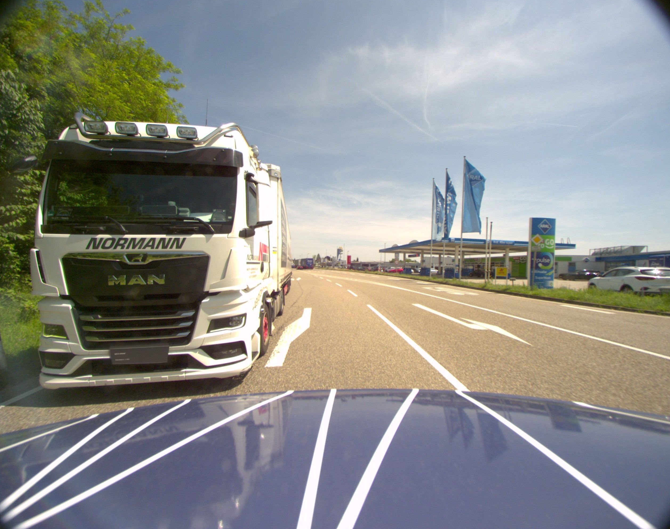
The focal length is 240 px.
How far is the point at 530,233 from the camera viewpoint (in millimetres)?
12301

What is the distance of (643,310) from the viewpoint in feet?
25.3

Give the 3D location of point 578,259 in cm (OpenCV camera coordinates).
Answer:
(3884, -67, 3891)

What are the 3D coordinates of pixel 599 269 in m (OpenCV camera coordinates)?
(41.48, 0.84, 38.11)

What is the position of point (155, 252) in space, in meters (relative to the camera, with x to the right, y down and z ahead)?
(-2.13, -0.14, 2.87)

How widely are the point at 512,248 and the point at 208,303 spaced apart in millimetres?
47726

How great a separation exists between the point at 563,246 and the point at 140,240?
4881 centimetres

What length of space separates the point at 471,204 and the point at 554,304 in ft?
36.0

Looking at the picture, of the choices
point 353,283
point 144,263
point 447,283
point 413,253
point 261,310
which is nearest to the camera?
point 144,263

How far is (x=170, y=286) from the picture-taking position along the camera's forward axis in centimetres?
283

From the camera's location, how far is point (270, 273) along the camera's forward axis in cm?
544

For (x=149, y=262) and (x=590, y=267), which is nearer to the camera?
(x=149, y=262)

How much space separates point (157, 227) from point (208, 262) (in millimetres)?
725

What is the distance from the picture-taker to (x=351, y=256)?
6732cm

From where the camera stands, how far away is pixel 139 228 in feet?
9.51

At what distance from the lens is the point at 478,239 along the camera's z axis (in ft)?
111

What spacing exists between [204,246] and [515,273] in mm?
54558

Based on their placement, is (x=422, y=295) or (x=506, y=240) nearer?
(x=422, y=295)

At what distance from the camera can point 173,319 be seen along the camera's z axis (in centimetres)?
300

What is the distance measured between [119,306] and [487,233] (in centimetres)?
1898

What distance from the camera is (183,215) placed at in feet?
13.6

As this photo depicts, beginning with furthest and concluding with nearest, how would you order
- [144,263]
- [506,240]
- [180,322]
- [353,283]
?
1. [506,240]
2. [353,283]
3. [180,322]
4. [144,263]
